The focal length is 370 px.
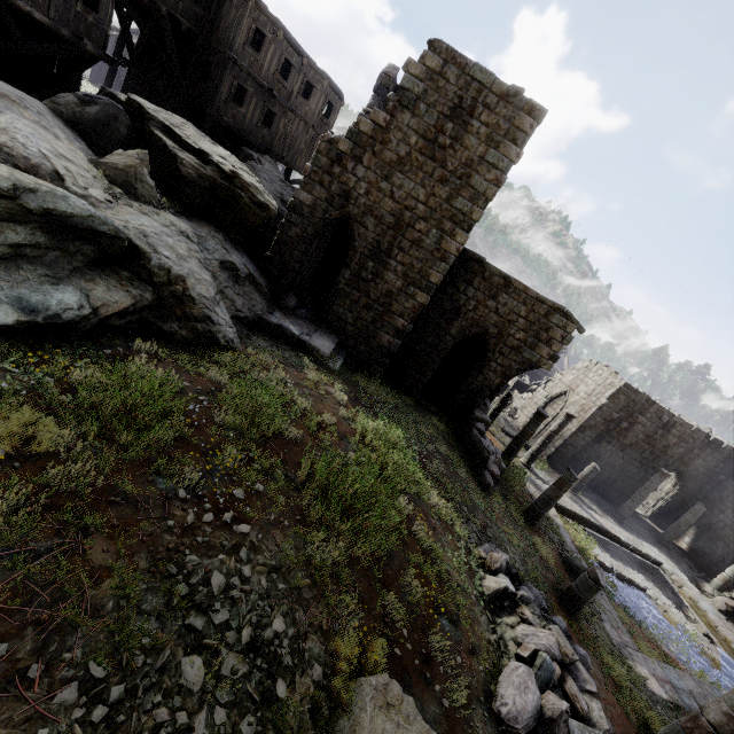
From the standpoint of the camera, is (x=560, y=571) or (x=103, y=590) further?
(x=560, y=571)

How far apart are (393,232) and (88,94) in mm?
10233

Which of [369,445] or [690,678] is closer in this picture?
[369,445]

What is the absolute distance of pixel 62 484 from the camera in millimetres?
3818

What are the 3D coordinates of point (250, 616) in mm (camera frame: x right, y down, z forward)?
(-1279, 2740, 4031)

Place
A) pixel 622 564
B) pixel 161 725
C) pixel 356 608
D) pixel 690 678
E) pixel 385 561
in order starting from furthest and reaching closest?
pixel 622 564 > pixel 690 678 > pixel 385 561 > pixel 356 608 > pixel 161 725

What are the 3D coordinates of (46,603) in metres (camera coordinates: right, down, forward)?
(-2.61, 1.93, 2.98)

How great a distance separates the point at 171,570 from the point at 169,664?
81 cm

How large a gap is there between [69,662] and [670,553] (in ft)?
95.3

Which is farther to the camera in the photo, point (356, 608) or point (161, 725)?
point (356, 608)

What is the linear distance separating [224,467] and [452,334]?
11546mm

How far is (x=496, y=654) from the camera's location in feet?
21.8

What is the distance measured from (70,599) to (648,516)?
32207 millimetres

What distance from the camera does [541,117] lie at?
11539mm

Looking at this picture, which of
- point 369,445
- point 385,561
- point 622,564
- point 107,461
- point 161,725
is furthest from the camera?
point 622,564

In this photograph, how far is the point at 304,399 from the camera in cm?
907

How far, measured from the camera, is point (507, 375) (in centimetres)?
1542

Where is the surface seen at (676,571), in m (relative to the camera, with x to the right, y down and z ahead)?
(15.78, 10.45, 18.73)

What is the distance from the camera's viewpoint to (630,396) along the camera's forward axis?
21.8 meters

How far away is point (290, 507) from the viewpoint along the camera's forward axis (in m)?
5.52

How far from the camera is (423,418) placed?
14.2 m

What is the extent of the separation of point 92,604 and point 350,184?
1275 cm

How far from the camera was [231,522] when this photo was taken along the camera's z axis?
15.4 ft
